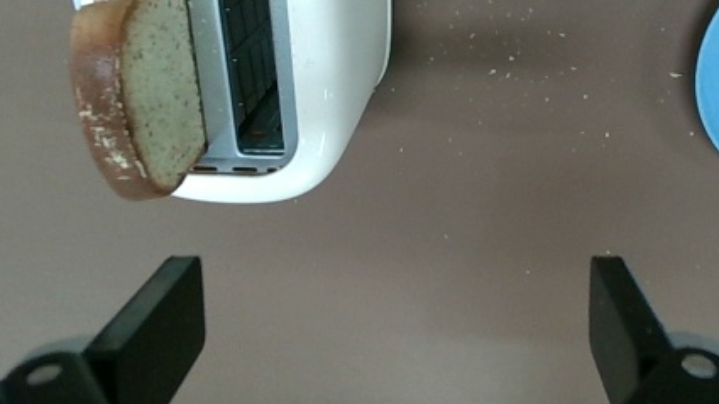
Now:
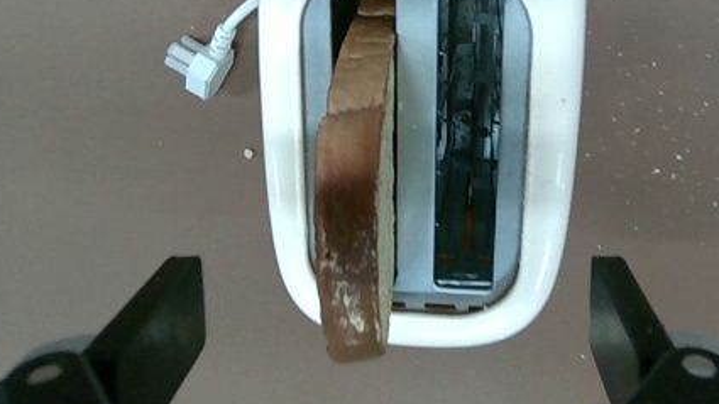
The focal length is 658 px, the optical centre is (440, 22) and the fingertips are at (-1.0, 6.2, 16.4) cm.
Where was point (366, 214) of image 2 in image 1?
[110, 75]
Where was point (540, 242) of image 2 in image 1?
[313, 113]
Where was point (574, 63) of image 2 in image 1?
out of view
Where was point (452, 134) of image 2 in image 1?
[242, 28]
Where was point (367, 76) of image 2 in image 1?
out of view
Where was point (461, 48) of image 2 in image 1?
out of view
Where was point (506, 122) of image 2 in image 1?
[274, 15]
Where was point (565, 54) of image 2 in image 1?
out of view
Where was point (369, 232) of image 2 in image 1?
[113, 88]
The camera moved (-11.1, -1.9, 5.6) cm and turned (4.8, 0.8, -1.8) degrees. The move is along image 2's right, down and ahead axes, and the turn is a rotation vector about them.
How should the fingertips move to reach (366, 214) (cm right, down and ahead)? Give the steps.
Same point in image 1: (110, 75)
Lens distortion: small
With the camera's turn undone = (110, 75) rotated by (-4.8, -0.8, 1.8) degrees = (93, 121)
Disparity in x = 93 - 366 = -273 px
Pixels from centre = 93 - 440 = -347 px
Depth = (focal length * move right - pixels from centre * move ahead) / disparity = (658 * (-11.1) - (-347) * 5.6) / (-273) = (-7303.8 - (-1943.2)) / (-273) = -5360.6 / (-273) = 19.6 cm
Right of the camera = (x - centre x) * depth / focal length = (366 - 440) * 19.6 / 658 = -2.2 cm
Down from the camera = (y - centre y) * depth / focal length = (214 - 22) * 19.6 / 658 = 5.7 cm
Offset = (right, down, depth) - fingertips = (-2.2, 5.7, 19.6) - (-1.0, 6.2, 16.4) = (-1.2, -0.5, 3.2) cm
Between the fingers? no
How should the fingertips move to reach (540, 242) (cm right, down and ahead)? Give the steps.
Same point in image 1: (313, 113)
Lens distortion: small
With the camera's turn undone = (313, 113) rotated by (-4.8, -0.8, 1.8) degrees = (298, 166)
Disparity in x = 298 - 540 = -242 px
Pixels from centre = 298 - 440 = -142 px
Depth = (focal length * move right - pixels from centre * move ahead) / disparity = (658 * (-11.1) - (-142) * 5.6) / (-242) = (-7303.8 - (-795.2)) / (-242) = -6508.6 / (-242) = 26.9 cm
Right of the camera = (x - centre x) * depth / focal length = (540 - 440) * 26.9 / 658 = 4.1 cm
Down from the camera = (y - centre y) * depth / focal length = (242 - 22) * 26.9 / 658 = 9.0 cm
Offset = (right, down, depth) - fingertips = (4.1, 9.0, 26.9) - (-1.0, 6.2, 16.4) = (5.1, 2.8, 10.5) cm
Between the fingers? no
